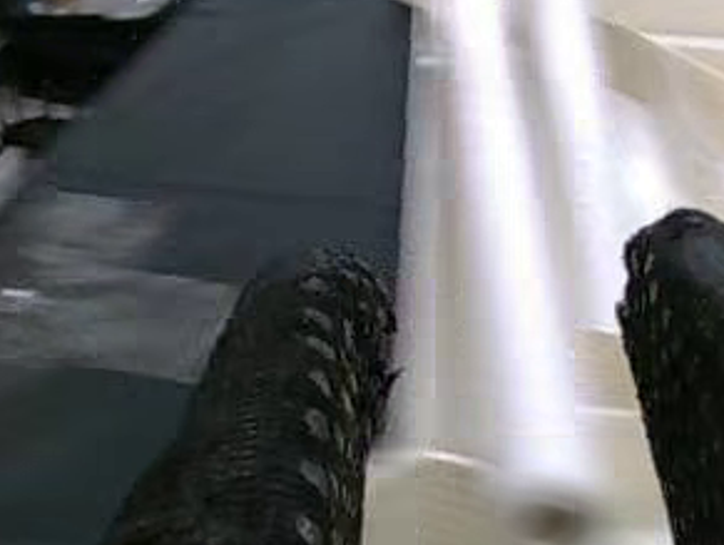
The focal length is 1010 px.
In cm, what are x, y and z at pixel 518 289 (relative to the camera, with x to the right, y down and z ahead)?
(4.2, 0.4, 26.8)

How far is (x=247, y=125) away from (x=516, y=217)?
20.1 centimetres

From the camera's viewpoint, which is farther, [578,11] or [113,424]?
[578,11]

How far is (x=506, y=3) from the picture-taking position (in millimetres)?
482

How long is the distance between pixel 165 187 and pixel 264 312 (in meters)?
0.342

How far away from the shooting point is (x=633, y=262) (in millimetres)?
101

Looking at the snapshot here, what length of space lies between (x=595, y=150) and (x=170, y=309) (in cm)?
15.8

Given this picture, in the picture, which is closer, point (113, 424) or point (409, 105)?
point (113, 424)

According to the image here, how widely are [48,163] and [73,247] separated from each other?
0.234 feet

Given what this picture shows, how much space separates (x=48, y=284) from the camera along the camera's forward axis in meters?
0.362

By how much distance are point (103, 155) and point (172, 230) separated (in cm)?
7.3

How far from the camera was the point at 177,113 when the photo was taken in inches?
18.73

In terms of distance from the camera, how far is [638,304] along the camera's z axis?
99 millimetres

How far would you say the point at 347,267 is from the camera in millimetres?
97

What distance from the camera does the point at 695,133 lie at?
416 mm

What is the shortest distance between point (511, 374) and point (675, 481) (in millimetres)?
147

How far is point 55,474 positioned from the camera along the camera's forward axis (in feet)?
0.943

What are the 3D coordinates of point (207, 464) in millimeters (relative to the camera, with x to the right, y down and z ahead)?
(-10, 12, 67)

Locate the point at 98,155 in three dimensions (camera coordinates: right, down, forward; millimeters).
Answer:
(-113, -51, 443)

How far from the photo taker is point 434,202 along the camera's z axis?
34.4cm
